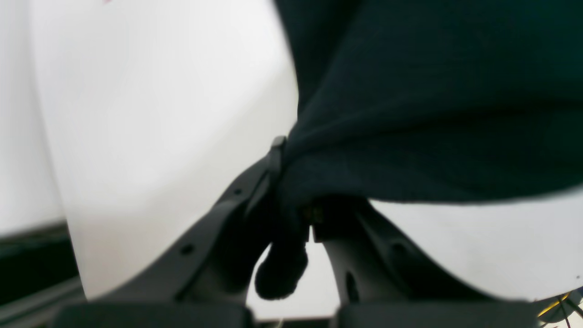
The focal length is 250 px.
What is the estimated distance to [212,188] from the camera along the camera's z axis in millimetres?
240

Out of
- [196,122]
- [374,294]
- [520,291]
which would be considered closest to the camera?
[374,294]

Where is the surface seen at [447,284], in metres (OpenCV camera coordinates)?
(0.034, 0.026, 0.052)

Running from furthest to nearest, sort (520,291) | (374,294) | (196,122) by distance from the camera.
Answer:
(196,122)
(520,291)
(374,294)

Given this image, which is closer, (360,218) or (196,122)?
(360,218)

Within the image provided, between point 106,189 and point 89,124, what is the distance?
78 millimetres

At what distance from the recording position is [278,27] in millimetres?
206

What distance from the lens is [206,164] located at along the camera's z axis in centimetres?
24.1

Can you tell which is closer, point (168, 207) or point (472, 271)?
point (472, 271)

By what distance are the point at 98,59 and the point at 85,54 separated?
0.024 metres

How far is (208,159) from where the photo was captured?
24.0cm

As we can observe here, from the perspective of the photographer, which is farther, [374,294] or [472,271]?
[472,271]

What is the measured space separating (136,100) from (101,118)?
55mm

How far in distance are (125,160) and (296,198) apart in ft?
0.844

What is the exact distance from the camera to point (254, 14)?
21.6 centimetres

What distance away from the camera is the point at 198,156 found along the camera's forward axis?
243 mm

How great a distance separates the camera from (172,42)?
0.246 meters

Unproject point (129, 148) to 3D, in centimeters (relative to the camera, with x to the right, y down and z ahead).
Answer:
(-17.4, -1.7, 26.9)

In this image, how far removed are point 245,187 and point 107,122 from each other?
270mm

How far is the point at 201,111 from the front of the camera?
0.784 feet

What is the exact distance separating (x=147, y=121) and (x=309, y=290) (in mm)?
233

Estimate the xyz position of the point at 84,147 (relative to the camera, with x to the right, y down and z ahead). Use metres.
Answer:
(-0.243, -0.019, 0.293)

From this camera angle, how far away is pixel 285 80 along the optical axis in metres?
0.208
